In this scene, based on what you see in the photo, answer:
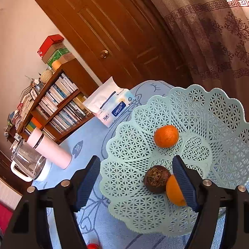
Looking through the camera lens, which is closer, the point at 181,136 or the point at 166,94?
the point at 181,136

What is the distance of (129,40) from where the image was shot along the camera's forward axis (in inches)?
35.84

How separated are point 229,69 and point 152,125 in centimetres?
69.1

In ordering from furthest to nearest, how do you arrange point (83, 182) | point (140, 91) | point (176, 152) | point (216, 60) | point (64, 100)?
1. point (64, 100)
2. point (216, 60)
3. point (140, 91)
4. point (176, 152)
5. point (83, 182)

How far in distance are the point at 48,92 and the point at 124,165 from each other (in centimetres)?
129.4

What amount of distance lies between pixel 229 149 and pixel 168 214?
0.353ft

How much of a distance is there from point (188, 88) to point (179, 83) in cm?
103.4

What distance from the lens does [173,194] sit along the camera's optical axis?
11.6 centimetres

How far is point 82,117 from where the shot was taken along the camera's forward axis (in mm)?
1300

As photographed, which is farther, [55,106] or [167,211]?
[55,106]

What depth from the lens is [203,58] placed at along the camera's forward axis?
1.809 feet

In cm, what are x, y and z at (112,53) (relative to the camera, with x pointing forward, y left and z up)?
(100.2, 11.3, 62.2)

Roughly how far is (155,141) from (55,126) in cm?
155.5

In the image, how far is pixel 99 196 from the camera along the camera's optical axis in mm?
220

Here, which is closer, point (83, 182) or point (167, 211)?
point (83, 182)

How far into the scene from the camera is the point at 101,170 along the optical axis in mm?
188

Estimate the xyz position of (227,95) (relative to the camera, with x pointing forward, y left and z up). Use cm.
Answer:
(61.4, -66.2, 19.2)

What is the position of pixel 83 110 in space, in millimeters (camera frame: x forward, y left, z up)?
(1223, 408, 143)

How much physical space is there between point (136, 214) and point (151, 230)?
1.46 inches

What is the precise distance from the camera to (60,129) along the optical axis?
1462mm

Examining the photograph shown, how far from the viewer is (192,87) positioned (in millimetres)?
178

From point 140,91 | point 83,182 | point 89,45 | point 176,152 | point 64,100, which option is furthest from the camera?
point 64,100

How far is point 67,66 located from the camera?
91.9cm
